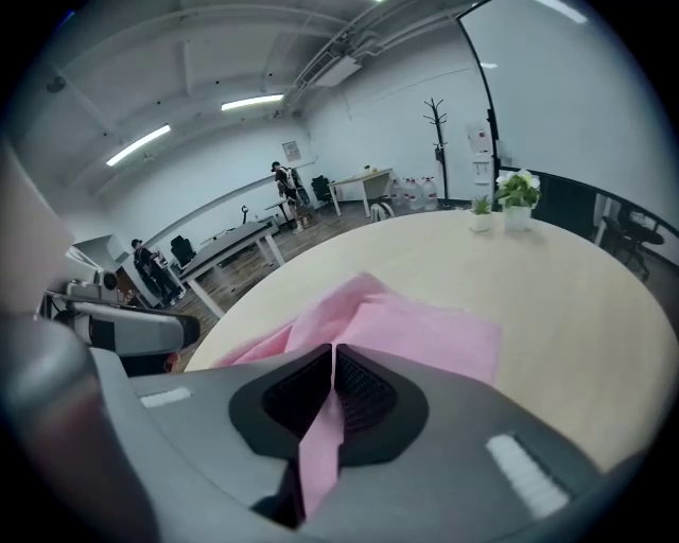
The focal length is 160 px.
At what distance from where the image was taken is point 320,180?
4.41m

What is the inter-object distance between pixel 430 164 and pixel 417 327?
3088 millimetres

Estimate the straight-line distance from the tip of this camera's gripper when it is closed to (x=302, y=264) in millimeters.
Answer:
359

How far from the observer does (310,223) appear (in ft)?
12.74

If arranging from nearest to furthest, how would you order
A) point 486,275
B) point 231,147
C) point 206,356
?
1. point 486,275
2. point 206,356
3. point 231,147

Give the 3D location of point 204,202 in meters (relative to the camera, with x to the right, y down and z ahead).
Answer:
(-3.234, -1.586, 3.121)

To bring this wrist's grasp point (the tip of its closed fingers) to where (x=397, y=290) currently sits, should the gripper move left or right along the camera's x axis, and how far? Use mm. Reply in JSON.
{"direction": "right", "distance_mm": 110}

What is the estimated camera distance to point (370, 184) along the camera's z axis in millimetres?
3471

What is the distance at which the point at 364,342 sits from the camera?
17.4cm

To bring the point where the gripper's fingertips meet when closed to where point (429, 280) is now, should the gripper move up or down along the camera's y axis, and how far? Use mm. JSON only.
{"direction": "up", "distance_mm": 29}

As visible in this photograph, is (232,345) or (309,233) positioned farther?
(309,233)

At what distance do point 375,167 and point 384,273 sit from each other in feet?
11.91

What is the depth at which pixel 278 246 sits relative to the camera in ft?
10.29

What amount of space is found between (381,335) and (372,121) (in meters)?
3.82

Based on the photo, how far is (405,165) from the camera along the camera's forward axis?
2.58 meters

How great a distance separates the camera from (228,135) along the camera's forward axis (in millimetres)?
2901

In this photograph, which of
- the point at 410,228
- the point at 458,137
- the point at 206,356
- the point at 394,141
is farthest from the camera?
the point at 394,141

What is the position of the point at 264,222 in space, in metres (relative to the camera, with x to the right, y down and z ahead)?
(-1.791, -1.115, 3.749)

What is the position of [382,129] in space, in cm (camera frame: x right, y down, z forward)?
(88.5, -263.2, 247.3)

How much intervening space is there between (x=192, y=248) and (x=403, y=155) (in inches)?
202.73

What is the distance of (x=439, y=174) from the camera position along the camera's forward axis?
7.128 ft

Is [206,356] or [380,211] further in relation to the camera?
[380,211]

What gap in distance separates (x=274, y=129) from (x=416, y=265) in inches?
208.16

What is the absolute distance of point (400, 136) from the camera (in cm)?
230.3

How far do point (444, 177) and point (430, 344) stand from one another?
9.766 feet

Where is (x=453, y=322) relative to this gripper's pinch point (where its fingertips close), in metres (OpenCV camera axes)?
(0.147, 0.014, 0.055)
